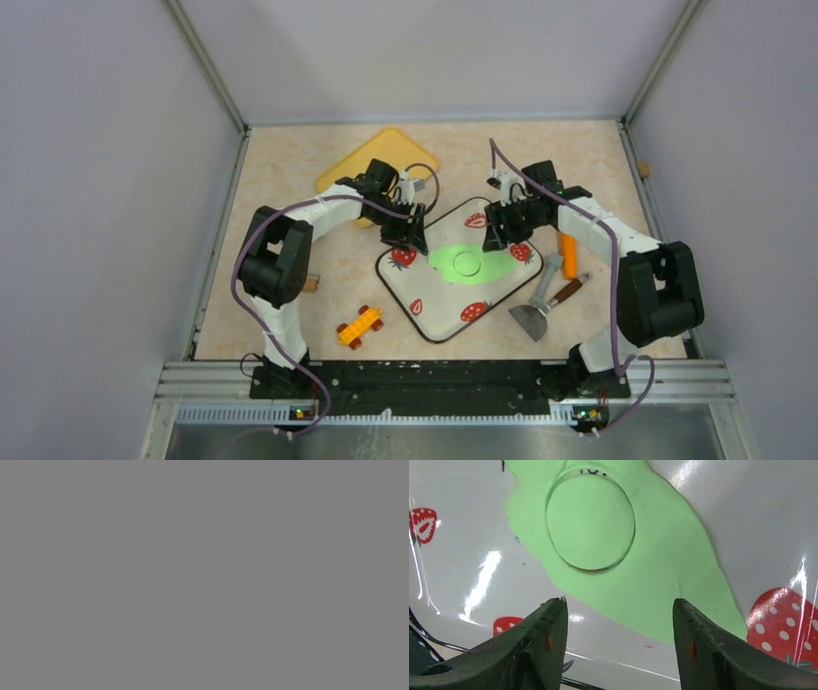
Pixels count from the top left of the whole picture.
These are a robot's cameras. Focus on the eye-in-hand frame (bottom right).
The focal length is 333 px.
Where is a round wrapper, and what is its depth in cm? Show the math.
Location: (590, 522)
Opposite edges: (587, 474), (594, 568)
Apparent size = √((594 - 587)² + (568 - 474)²) = 94 px
Actual size ≈ 6.3 cm
Distance = focal length · actual size / apparent size = 333 · 6.3 / 94 = 22.3 cm
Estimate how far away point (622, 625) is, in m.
0.23
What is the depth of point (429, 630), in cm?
32.6
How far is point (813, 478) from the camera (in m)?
0.17
